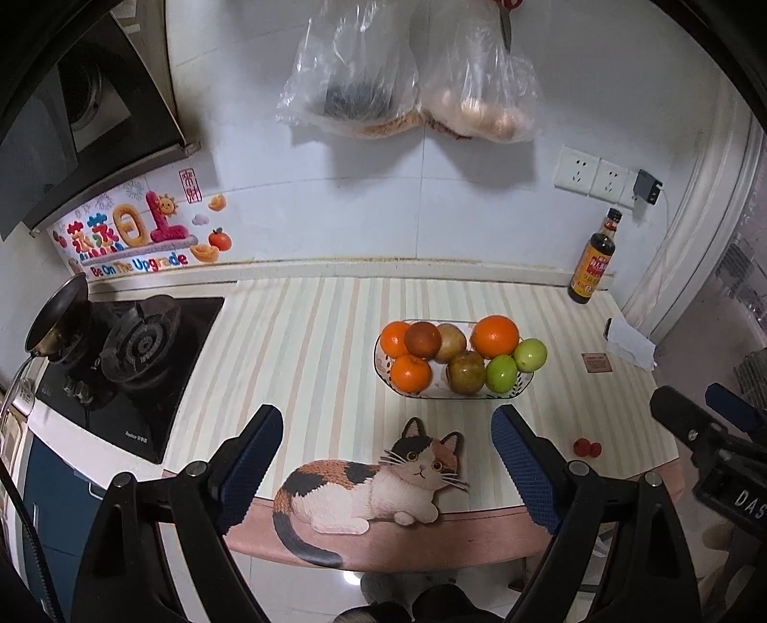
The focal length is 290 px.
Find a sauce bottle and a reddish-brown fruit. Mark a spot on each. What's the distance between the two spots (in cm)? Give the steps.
Sauce bottle: pixel (592, 266), depth ≈ 51.9 cm
Reddish-brown fruit: pixel (422, 339), depth ≈ 41.8 cm
Difference in the image plane ≈ 42.8 cm
Depth difference = 51.9 − 41.8 = 10.1 cm
Straight-line distance = √(difference in the image plane² + depth difference²) = √(42.8² + 10.1²) = 44.0 cm
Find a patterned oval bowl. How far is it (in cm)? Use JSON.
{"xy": [522, 382], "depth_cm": 44.3}
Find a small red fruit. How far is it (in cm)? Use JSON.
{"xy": [587, 447], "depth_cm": 35.8}
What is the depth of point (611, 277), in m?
0.61
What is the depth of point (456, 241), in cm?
57.9
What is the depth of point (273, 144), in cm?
41.8
